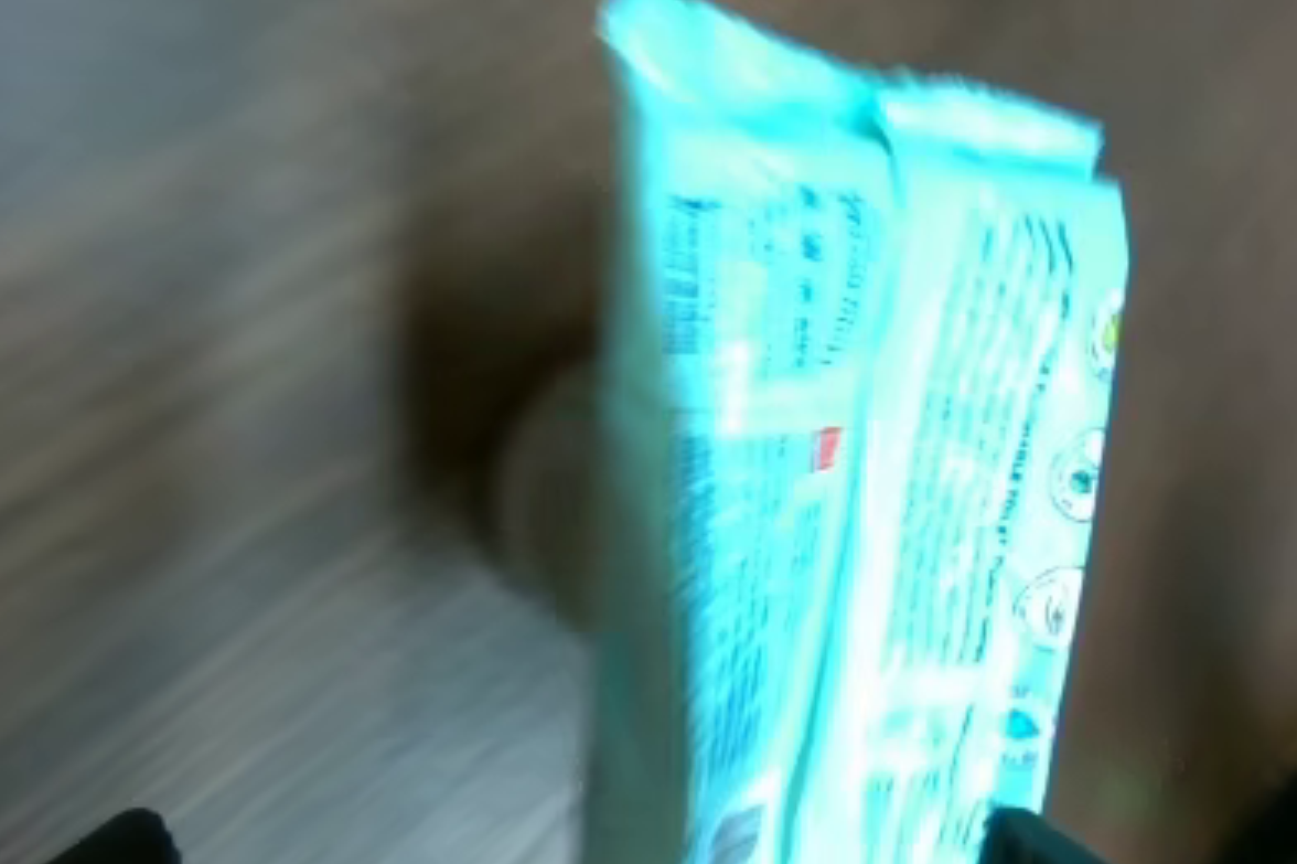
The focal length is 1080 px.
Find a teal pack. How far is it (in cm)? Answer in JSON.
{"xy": [868, 276], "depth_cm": 12.3}
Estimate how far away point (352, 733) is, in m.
0.220
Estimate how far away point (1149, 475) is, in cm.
31.8
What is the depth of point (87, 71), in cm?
17.9
